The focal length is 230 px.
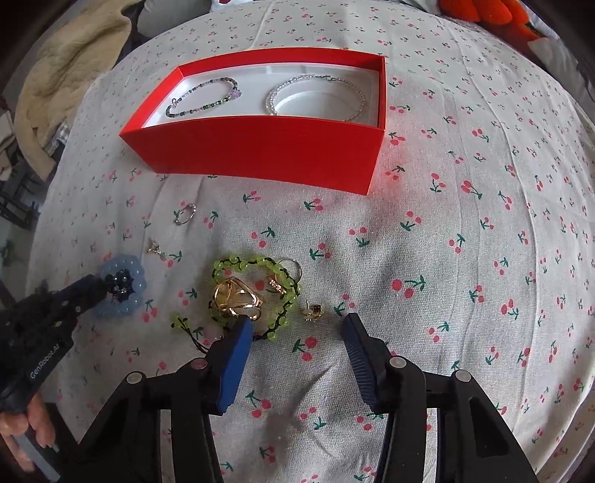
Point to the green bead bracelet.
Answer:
(257, 293)

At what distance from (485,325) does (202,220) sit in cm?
18.1

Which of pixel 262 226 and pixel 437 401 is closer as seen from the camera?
pixel 437 401

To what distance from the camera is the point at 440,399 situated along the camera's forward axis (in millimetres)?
56

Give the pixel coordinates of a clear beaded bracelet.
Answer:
(316, 97)

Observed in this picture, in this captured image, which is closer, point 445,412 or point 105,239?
point 445,412

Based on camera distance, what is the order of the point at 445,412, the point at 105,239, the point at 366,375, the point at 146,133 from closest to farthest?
the point at 445,412 → the point at 366,375 → the point at 146,133 → the point at 105,239

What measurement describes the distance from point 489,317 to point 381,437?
89mm

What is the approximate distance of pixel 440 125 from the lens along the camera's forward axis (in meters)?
0.130

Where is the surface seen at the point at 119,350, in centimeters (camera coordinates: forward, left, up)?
(11.5, 12.6, -6.3)

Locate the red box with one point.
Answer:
(260, 148)

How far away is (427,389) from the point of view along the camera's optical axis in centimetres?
5.9

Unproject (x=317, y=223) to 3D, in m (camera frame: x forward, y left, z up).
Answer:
(0.123, -0.010, 0.020)

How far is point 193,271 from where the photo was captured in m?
0.127

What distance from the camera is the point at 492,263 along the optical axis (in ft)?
0.331

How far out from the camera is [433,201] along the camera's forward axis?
0.118 metres

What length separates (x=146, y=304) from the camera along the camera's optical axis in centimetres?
12.5

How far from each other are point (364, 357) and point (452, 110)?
20.2 cm

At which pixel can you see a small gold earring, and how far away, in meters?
(314, 312), 0.114 meters

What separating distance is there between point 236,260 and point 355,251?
6.4 cm

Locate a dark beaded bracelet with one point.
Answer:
(204, 97)

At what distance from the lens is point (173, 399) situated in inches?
2.08
